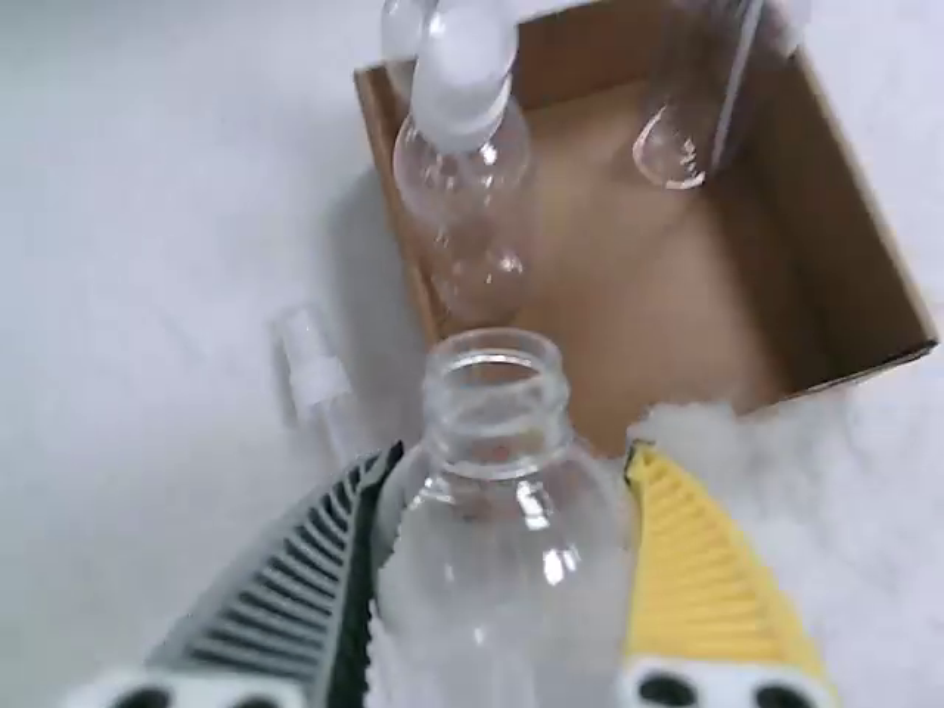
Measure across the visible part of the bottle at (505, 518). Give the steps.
Real span ≈ 4.9 cm
Endpoints: (378, 518), (634, 518)
Span in pixels = 634 − 378 = 256 px
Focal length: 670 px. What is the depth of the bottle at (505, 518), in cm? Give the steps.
Distance from the camera = focal length × real span / span in pixels = 670 × 4.9 / 256 = 12.8 cm
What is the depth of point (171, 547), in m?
0.242
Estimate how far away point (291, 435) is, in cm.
24.8
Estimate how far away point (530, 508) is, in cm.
12.1
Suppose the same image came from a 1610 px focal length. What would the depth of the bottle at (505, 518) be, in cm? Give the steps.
Distance from the camera = focal length × real span / span in pixels = 1610 × 4.9 / 256 = 30.8 cm
